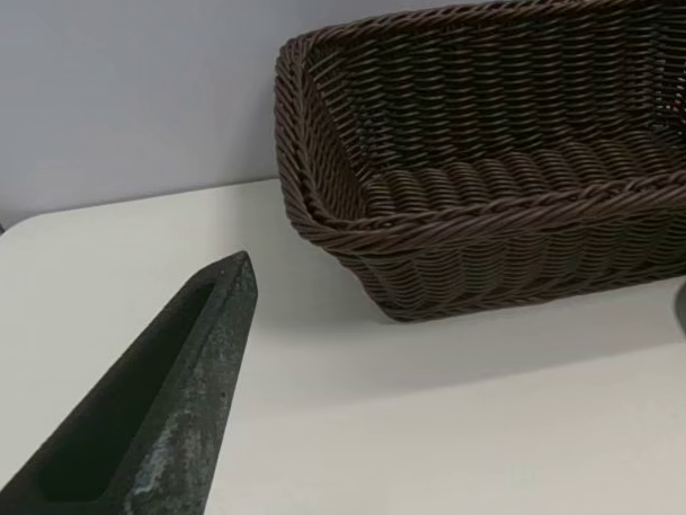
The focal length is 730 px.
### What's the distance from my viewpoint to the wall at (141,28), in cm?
Its depth is about 46.9 cm.

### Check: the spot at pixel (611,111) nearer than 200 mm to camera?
No.

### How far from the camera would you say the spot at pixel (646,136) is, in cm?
Somewhere near 48.9 cm.

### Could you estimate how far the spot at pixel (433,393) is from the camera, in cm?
I'd estimate 37.9 cm.

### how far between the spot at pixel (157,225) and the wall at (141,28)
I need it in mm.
~129 mm

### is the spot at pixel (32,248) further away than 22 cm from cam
Yes.

